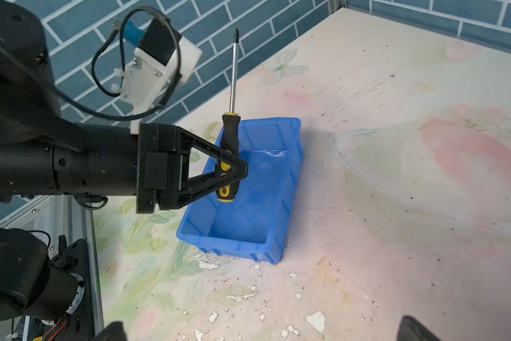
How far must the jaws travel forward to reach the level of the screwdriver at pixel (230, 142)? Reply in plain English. The gripper's remaining advance to be level with the screwdriver at pixel (230, 142) is 183 millimeters.
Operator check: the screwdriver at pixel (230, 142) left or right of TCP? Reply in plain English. With respect to the fingers, the screwdriver at pixel (230, 142) is located on the left.
